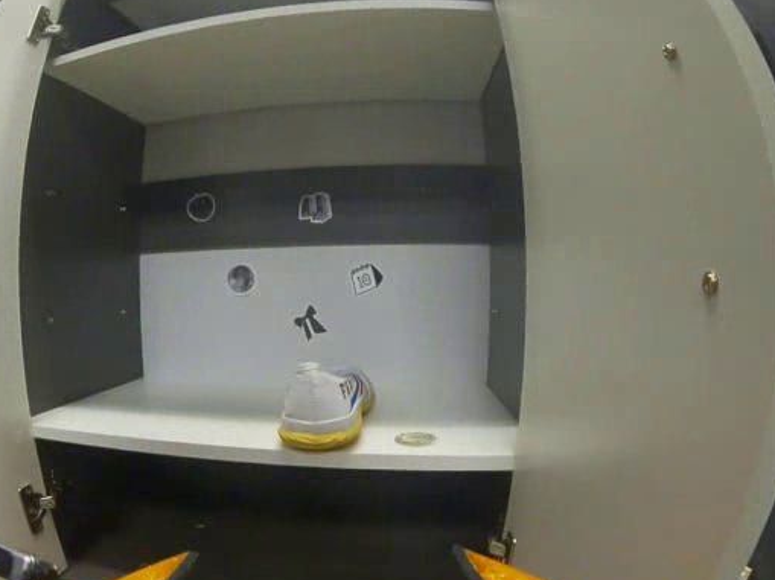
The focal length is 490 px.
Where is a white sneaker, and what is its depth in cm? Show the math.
Location: (331, 396)
Endpoints: (283, 402), (364, 414)
Size in pixels = √((364 - 283)² + (414 - 402)²) = 82 px
Actual size ≈ 6.6 cm
Depth = focal length × actual size / size in pixels = 490 × 6.6 / 82 = 39.4 cm
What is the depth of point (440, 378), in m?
0.617
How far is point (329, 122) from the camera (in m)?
0.575
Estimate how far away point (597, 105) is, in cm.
18.3
